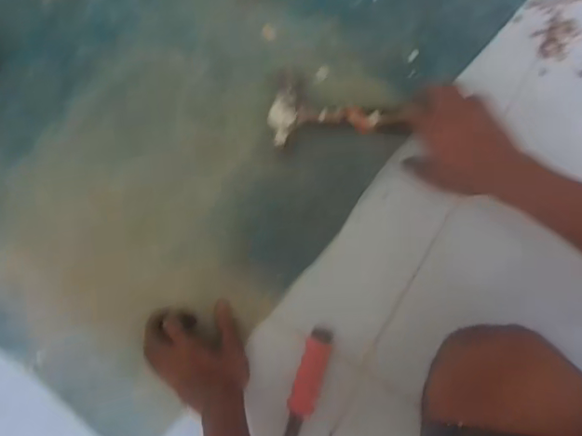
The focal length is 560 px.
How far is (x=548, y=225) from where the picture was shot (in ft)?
1.726

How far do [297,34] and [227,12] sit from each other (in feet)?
0.315

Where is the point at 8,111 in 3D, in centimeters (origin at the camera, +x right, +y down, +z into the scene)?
(-38.1, -14.7, 78.2)

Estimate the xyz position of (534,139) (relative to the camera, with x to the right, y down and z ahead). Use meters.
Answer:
(0.300, -0.097, 0.670)

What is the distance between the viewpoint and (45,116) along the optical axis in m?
0.772

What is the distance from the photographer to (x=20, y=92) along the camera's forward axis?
78.1 cm

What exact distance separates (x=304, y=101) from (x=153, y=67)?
21.7 centimetres

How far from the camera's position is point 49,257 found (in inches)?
30.40

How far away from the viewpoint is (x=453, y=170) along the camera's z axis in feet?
1.956

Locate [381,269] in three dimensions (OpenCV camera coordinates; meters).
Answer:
(0.112, 0.062, 0.685)

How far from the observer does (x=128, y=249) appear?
753 mm

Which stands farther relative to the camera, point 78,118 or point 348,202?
point 78,118

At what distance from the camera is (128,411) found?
2.440ft

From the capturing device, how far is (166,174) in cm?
74.4

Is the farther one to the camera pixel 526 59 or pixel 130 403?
pixel 130 403

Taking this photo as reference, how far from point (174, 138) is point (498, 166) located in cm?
40.9

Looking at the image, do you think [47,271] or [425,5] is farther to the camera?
[47,271]

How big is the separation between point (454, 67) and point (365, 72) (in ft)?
0.357

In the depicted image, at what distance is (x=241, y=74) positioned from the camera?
728 mm

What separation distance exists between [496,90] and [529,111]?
47 millimetres

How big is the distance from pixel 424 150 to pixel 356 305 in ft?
0.687
